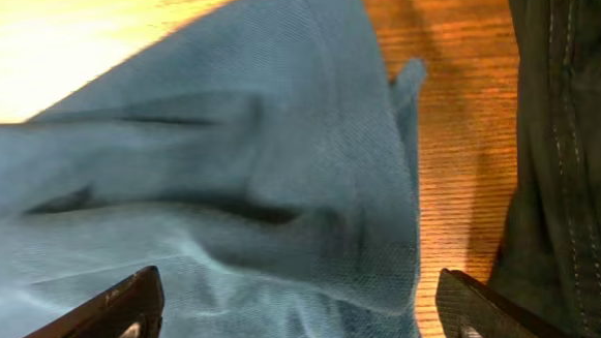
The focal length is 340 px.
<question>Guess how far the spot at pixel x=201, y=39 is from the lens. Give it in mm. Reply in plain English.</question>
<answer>The distance between the lens and the spot at pixel x=201, y=39 is 148 mm.</answer>
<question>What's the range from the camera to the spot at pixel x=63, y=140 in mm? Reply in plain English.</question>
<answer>The estimated depth of the spot at pixel x=63, y=140 from the camera is 168 mm.</answer>
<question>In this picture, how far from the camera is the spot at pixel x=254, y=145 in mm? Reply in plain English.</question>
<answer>Along the camera's viewing axis, the spot at pixel x=254, y=145 is 153 mm out.</answer>
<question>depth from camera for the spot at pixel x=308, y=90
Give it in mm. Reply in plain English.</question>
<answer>From where the picture was taken, the spot at pixel x=308, y=90 is about 143 mm away.</answer>
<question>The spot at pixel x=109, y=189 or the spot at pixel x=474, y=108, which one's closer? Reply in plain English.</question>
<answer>Of the spot at pixel x=474, y=108 and the spot at pixel x=109, y=189, nearest the camera position is the spot at pixel x=474, y=108.</answer>
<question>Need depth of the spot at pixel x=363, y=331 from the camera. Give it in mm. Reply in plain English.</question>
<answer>The depth at the spot at pixel x=363, y=331 is 155 mm.</answer>
